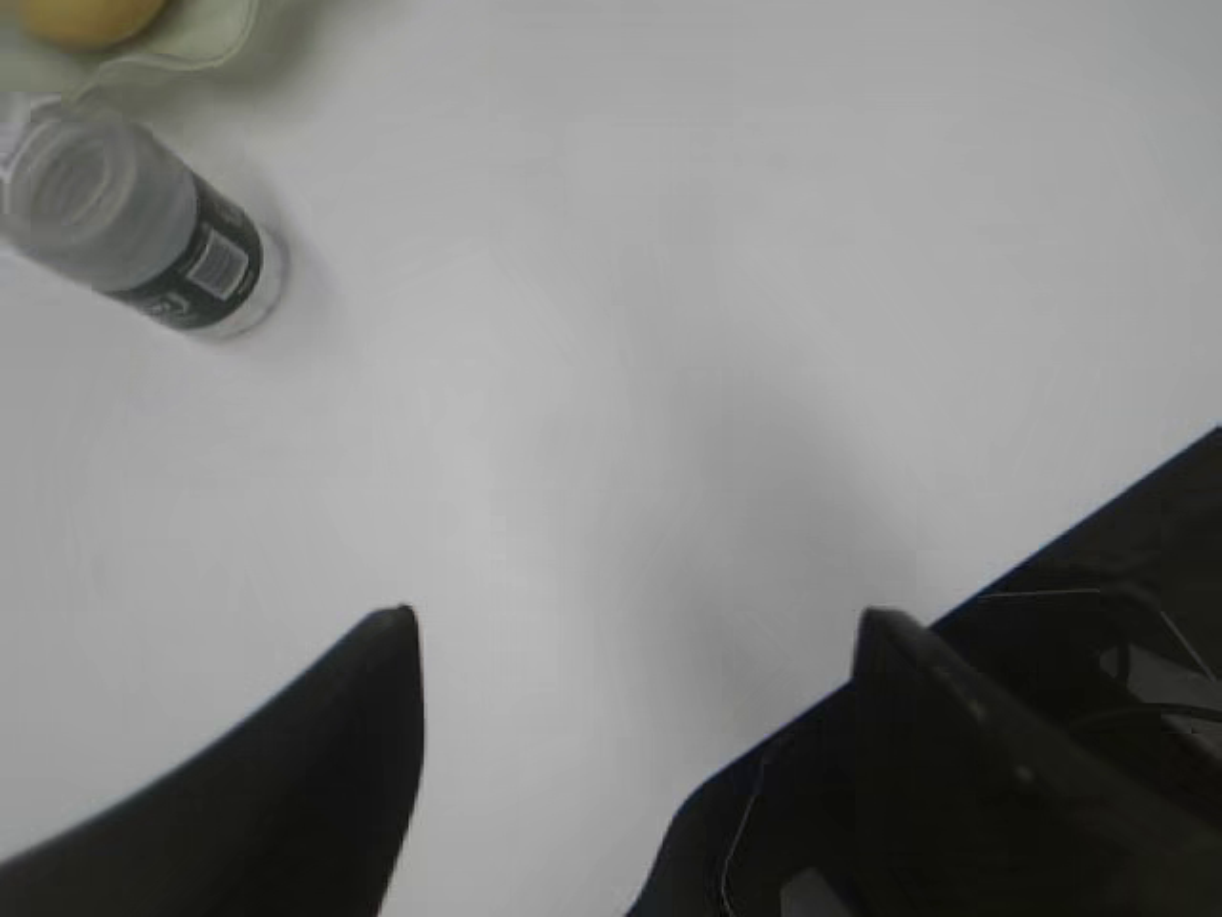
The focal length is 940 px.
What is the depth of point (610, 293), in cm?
40.2
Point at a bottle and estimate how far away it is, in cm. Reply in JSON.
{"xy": [104, 205], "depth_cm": 30.6}
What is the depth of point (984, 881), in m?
0.080
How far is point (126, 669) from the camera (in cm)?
39.2
